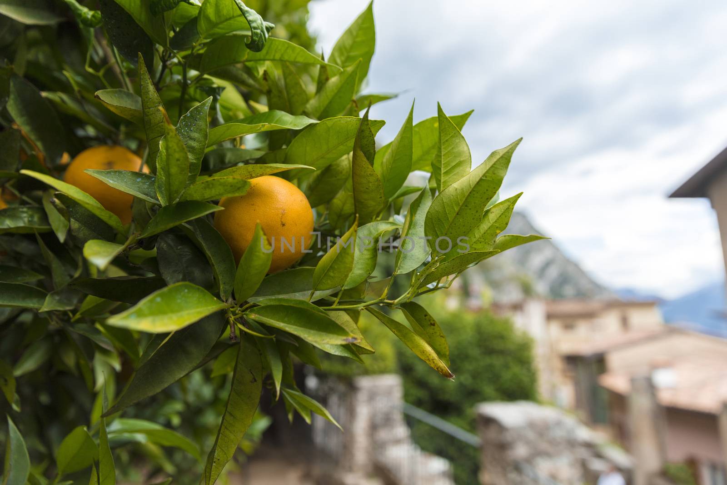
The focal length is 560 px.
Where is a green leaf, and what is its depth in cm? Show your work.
Pixel: (243, 54)
Opposite edges: (203, 54), (335, 66)
Size in the image = sqrt((335 - 203)^2 + (66 - 54)^2) = 133 px
Real size: about 10.4 cm
Distance from the camera = focal length * real size / size in the image = 560 * 10.4 / 133 = 43.8 cm
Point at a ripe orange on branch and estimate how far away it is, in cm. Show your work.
Pixel: (271, 217)
Opposite edges: (217, 211), (312, 230)
Size in the image = sqrt((312 - 217)^2 + (230 - 211)^2) = 97 px
Real size: about 6.7 cm
Distance from the camera = focal length * real size / size in the image = 560 * 6.7 / 97 = 38.7 cm
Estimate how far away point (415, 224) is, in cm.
40.2
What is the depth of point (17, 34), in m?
0.556
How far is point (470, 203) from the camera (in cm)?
36.6
